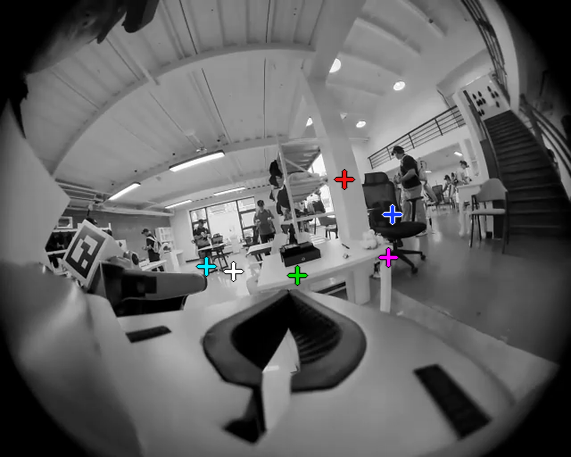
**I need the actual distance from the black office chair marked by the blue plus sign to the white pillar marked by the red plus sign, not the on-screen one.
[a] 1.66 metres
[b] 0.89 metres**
b

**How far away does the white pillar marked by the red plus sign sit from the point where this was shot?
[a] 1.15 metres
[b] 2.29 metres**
a

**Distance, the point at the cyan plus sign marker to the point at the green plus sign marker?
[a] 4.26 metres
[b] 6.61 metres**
a

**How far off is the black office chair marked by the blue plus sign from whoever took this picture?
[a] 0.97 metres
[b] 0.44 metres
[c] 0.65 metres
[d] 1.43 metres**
d

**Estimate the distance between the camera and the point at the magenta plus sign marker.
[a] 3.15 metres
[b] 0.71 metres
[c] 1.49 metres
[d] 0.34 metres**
b

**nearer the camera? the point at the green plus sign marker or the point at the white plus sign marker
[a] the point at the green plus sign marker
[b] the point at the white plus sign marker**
a

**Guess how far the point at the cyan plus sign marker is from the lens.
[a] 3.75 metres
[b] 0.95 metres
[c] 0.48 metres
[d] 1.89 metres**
a

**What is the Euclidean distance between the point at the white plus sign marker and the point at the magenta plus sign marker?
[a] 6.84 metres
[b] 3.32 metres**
b

